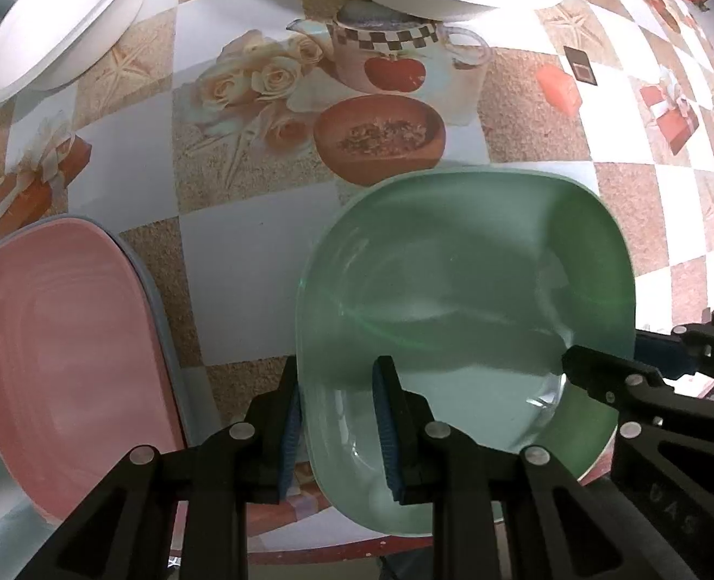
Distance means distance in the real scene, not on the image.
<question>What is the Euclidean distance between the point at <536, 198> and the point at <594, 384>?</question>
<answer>~3.1 inches</answer>
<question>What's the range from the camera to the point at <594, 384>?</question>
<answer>~4.1 inches</answer>
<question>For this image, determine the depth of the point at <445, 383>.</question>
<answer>~5.1 inches</answer>
